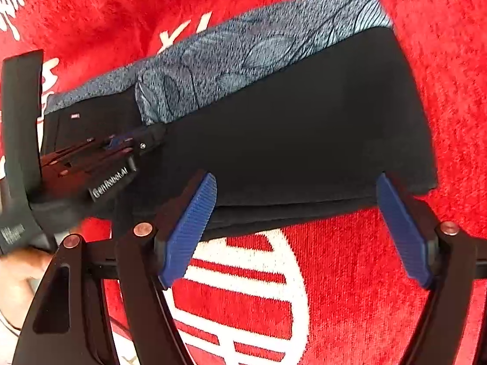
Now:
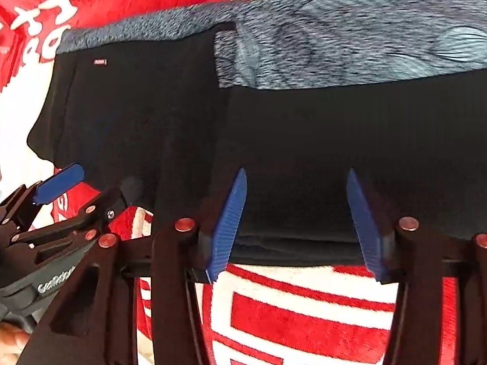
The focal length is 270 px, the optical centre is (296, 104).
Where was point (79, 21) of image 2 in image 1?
[60, 87]
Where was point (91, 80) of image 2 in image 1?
[70, 131]
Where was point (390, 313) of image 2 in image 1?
[280, 284]
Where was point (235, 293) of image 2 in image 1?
hidden
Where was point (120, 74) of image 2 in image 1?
[89, 123]
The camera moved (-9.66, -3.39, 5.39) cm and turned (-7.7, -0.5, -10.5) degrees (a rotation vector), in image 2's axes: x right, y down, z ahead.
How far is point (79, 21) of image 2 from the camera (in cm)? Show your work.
Match in image 1: (60, 87)
Lens distortion: too large to triangulate
Depth by eye ~ 31.8 cm
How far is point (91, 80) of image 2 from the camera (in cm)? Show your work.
Match in image 1: (70, 131)
Lens distortion: too large to triangulate
Depth by eye ~ 24.2 cm
